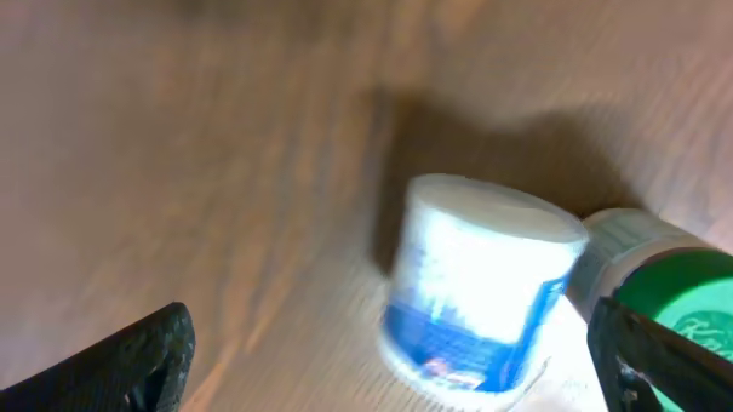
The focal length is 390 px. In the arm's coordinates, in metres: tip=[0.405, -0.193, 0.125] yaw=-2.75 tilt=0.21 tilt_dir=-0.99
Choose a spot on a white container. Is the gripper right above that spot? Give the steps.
White container: at (493, 242)
Where the gripper would land: (394, 202)
Gap right in the image ~ 0.039 m
Gap up in the image ~ 0.005 m (measured in the arm's xy plane; from this camera angle, the point appears below the landing spot)
Image right, in the arm's axes = (cos(yaw), sin(yaw)) = (cos(-2.75), sin(-2.75)) = (-0.924, -0.382)
Image up, in the arm's axes = (-sin(yaw), cos(yaw)) = (0.382, -0.924)
Move = gap right * image right + gap up * image up = 0.039 * (-0.924, -0.382) + 0.005 * (0.382, -0.924) = (-0.034, -0.020) m
Goal = tip + move = (0.405, -0.193) + (-0.034, -0.020) = (0.371, -0.213) m
Distance to move = sqrt((-0.034)**2 + (-0.020)**2) = 0.039 m
Lined up (within 0.02 m)? 0.039 >= 0.02, so no
